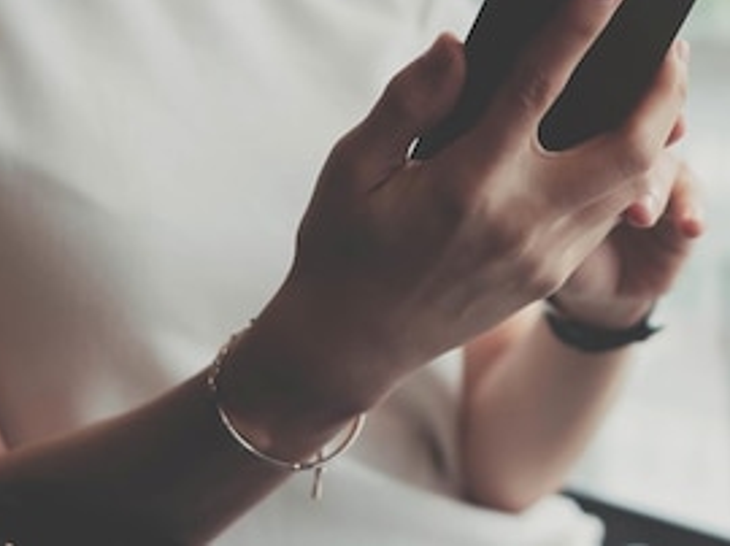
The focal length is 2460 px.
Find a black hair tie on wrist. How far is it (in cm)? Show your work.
Pixel: (596, 333)
Endpoints: (547, 325), (658, 331)
Size in pixels = √((658 - 547)² + (331 - 325)²) = 111 px
True size ≈ 5.2 cm
Depth = focal length · true size / size in pixels = 2460 · 5.2 / 111 = 115.2 cm
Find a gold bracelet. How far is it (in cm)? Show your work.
Pixel: (255, 450)
Endpoints: (206, 374), (325, 463)
Size in pixels = √((325 - 206)² + (463 - 374)²) = 149 px
True size ≈ 6.0 cm
Depth = focal length · true size / size in pixels = 2460 · 6.0 / 149 = 99.1 cm
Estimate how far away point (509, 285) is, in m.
0.943
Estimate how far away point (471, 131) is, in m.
0.927
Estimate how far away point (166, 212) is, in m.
1.089
